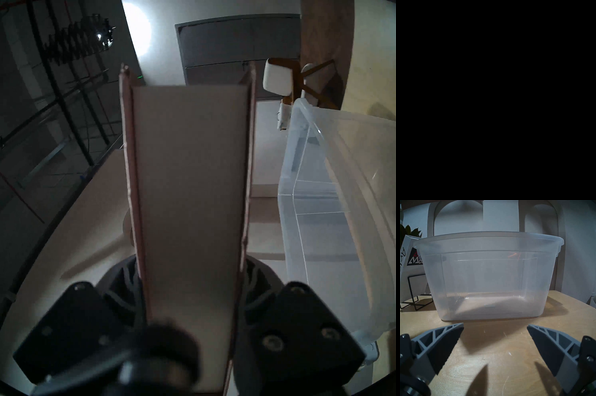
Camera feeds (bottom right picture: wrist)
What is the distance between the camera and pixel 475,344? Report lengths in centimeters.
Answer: about 19.7 centimeters
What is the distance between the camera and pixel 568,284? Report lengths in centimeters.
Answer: about 156.8 centimeters
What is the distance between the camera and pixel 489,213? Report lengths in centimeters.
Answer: about 114.4 centimeters
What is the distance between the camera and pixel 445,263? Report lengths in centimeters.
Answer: about 21.5 centimeters
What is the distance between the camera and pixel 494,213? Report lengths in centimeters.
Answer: about 115.1 centimeters
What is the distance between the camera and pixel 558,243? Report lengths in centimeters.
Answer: about 20.9 centimeters
